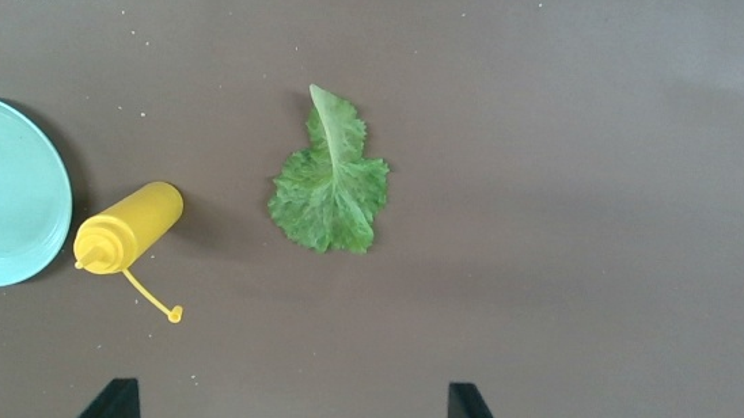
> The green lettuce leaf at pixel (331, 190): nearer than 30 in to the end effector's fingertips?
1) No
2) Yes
2) Yes
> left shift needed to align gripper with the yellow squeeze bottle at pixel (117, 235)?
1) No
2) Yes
2) Yes
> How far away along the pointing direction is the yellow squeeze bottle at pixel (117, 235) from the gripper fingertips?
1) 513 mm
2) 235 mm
2) 235 mm
